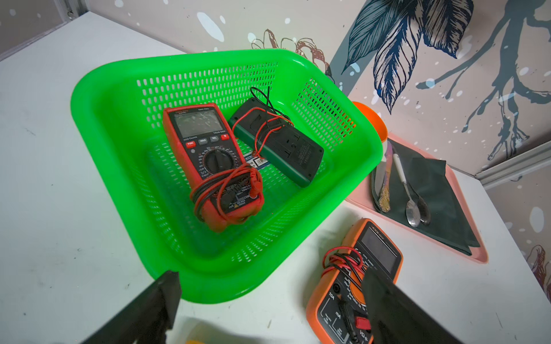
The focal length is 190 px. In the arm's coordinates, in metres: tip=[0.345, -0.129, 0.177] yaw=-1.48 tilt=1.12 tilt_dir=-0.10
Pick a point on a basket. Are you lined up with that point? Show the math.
Basket: at (98, 125)
Going straight down, the gripper lands at: (238, 290)
Gap right in the image ≈ -0.141 m
Gap up in the image ≈ 0.117 m
Image right, in the arm's axes = (cos(yaw), sin(yaw)) = (cos(-1.48), sin(-1.48)) = (0.091, -0.996)
Image up, in the arm's axes = (-sin(yaw), cos(yaw)) = (0.996, 0.091)
Move = gap right × image right + gap up × image up = -0.141 × (0.091, -0.996) + 0.117 × (0.996, 0.091) = (0.104, 0.151) m
Target = tip + move = (0.345, -0.129) + (0.104, 0.151) = (0.449, 0.022) m
Length of the move = √(0.104² + 0.151²) = 0.183 m
Lined up (within 0.02 m)? 0.183 ≥ 0.02, so no
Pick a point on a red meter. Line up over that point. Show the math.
Red meter: at (213, 160)
Going straight down, the gripper lands at: (238, 290)
Gap right in the image ≈ -0.036 m
Gap up in the image ≈ 0.135 m
Image right, in the arm's axes = (cos(yaw), sin(yaw)) = (cos(-1.48), sin(-1.48)) = (0.091, -0.996)
Image up, in the arm's axes = (-sin(yaw), cos(yaw)) = (0.996, 0.091)
Move = gap right × image right + gap up × image up = -0.036 × (0.091, -0.996) + 0.135 × (0.996, 0.091) = (0.131, 0.048) m
Target = tip + move = (0.345, -0.129) + (0.131, 0.048) = (0.476, -0.081) m
Length of the move = √(0.131² + 0.048²) = 0.140 m
Lined up to begin with (within 0.02 m)? 0.140 ≥ 0.02, so no
